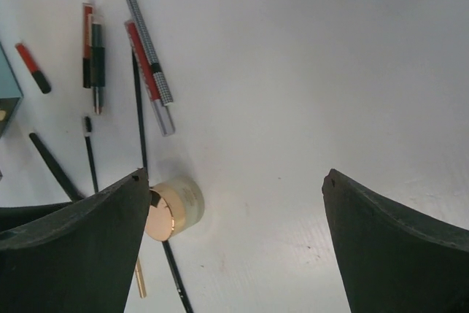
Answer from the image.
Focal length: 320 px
Query: If a hand at the photo's centre retreats from the silver tube, does it go left or right?
Result: Right
Query: To tap the jar on the edge farthest from the gripper, which edge should the gripper aim for, left or right as seen by the camera?
Result: Left
